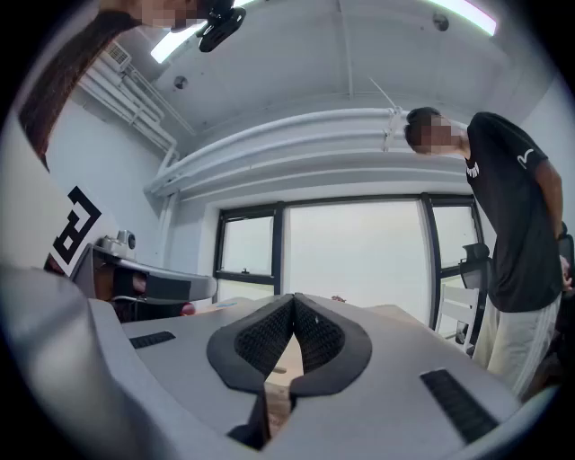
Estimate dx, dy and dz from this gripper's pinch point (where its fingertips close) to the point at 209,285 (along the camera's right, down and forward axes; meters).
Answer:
(-0.088, 0.011, 0.025)

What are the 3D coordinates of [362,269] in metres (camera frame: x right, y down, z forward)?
(0.688, 0.412, 1.246)

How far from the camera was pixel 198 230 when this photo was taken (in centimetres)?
151.9

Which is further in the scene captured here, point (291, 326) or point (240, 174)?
point (240, 174)

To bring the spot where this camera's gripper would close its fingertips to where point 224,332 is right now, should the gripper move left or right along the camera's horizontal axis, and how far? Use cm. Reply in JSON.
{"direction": "left", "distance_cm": 2.8}

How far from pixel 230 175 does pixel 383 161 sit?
1637 mm

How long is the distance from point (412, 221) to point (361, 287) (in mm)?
907

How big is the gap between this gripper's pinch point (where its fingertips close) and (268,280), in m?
1.431

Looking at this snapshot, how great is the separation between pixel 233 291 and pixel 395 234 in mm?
1999

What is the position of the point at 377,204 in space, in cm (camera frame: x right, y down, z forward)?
(92.7, -26.3, 134.9)

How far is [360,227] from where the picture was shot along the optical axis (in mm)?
1346

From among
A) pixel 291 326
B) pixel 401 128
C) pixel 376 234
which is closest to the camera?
pixel 291 326

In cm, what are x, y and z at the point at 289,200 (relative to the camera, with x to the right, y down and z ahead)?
(-4.9, -32.1, 156.2)

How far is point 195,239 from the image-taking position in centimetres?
149.6

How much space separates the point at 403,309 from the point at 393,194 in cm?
121.8

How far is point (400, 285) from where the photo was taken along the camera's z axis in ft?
3.597

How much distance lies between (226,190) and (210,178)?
0.242m

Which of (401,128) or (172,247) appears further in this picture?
(172,247)

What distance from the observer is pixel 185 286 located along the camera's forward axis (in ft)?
0.351

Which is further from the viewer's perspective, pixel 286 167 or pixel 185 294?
pixel 286 167

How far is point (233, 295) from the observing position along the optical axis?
152.0 centimetres

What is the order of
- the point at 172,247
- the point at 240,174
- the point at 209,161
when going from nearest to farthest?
the point at 209,161, the point at 240,174, the point at 172,247

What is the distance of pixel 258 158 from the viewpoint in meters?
1.124

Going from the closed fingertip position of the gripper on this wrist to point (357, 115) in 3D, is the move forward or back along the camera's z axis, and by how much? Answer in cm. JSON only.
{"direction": "forward", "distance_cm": 59.2}

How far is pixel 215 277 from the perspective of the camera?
5.222ft

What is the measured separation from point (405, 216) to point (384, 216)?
0.248 m

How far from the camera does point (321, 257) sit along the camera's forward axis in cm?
138.9
